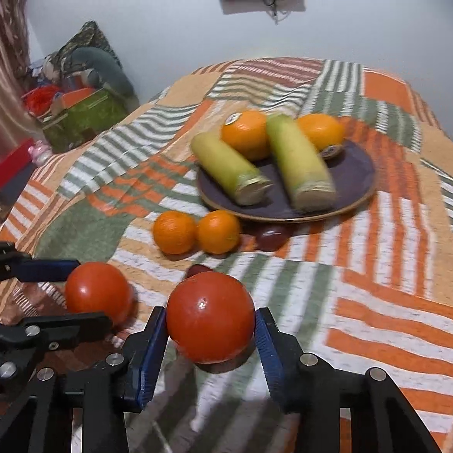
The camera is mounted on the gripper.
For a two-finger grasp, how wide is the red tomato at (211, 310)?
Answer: The estimated width of the red tomato at (211, 310) is 4.1 centimeters.
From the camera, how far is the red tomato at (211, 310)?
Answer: From where the picture was taken, the red tomato at (211, 310) is about 9.9 centimeters away.
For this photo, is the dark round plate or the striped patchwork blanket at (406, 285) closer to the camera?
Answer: Of the dark round plate and the striped patchwork blanket, the one in front from the camera's view is the striped patchwork blanket.
